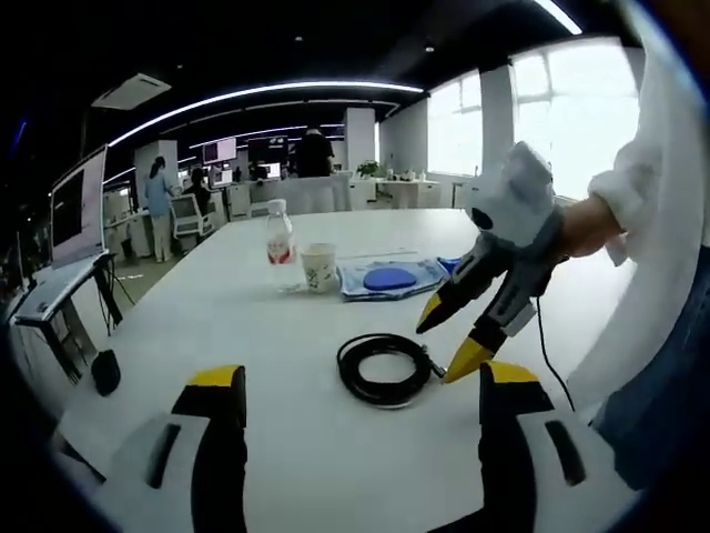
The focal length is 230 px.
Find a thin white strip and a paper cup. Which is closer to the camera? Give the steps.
Thin white strip: pixel (296, 83), depth: about 314.8 cm
Paper cup: pixel (318, 255), depth: about 39.9 cm
Depths: 39.9 < 314.8
Closer to the camera: paper cup
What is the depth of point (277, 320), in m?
0.358
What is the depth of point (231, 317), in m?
0.358
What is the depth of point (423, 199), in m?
3.418
